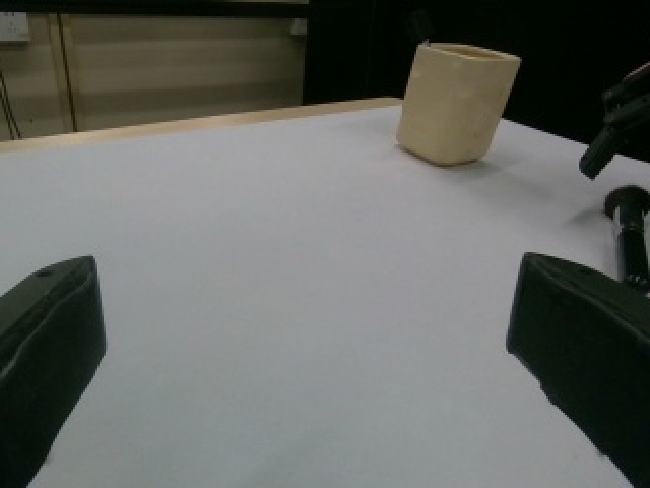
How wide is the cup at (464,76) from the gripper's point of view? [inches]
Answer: About 3.8 in.
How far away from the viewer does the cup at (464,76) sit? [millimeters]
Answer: About 412 mm.
